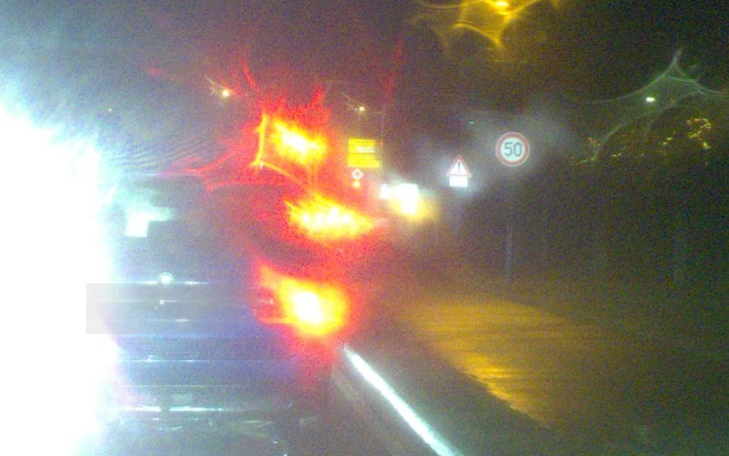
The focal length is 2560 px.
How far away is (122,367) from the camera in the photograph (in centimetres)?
1288

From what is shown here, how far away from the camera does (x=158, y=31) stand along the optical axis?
507 inches

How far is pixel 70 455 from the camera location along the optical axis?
42.6ft

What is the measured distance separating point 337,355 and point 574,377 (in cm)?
3218

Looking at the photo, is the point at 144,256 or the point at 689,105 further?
the point at 689,105

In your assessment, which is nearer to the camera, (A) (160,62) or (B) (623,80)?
(A) (160,62)

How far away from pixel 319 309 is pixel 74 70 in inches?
68.3

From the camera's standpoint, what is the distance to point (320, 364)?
13047 mm

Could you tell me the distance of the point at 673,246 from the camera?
44.9 meters

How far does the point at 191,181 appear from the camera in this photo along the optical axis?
1318 cm

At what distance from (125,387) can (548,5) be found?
107 feet

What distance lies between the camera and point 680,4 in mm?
42700

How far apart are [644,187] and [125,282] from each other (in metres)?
32.7

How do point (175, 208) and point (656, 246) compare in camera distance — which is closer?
point (175, 208)

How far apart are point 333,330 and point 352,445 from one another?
1.99 ft

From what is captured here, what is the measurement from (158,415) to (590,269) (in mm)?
32451

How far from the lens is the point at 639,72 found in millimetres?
44866

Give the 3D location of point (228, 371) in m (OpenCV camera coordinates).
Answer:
(-0.69, 0.72, 12.93)

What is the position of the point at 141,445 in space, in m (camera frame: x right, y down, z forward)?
(-1.13, 1.10, 12.95)

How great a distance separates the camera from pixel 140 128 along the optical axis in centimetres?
1300

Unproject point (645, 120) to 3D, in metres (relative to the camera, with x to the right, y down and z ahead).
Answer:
(4.86, -1.84, 44.68)
